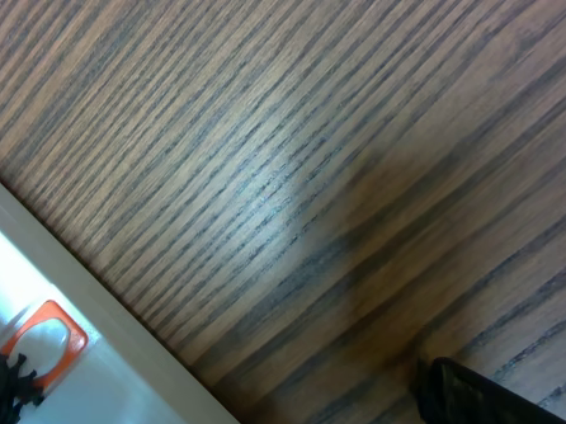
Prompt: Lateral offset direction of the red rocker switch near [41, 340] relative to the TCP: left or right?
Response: left

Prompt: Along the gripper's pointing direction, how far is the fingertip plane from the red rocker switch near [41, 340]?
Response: 0.9 centimetres

